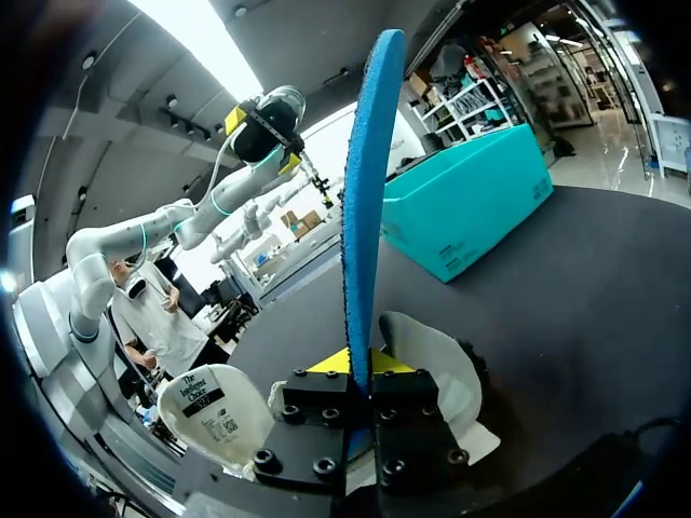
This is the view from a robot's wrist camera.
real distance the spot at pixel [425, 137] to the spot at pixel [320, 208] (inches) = 101
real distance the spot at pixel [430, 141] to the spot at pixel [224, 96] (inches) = 149
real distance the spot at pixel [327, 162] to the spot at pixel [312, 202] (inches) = 37
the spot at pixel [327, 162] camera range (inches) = 173
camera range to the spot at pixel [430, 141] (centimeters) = 385
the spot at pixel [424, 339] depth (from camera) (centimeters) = 12
